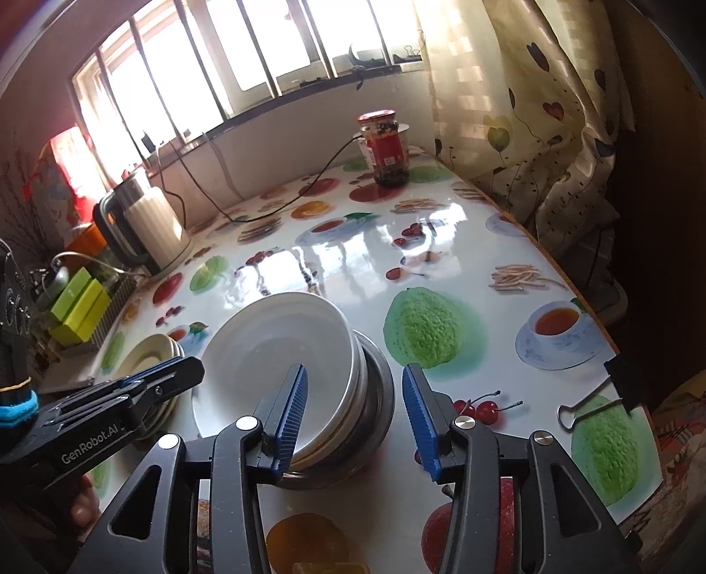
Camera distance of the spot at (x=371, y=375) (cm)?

16.1 centimeters from the camera.

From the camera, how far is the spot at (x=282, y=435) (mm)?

74 millimeters.

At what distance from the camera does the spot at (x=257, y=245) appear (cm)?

About 43.5 centimeters.

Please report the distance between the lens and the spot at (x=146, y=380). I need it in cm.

About 11.4 centimeters from the camera.

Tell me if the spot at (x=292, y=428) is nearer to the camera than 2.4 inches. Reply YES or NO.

NO

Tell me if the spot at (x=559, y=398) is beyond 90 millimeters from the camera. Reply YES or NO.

YES

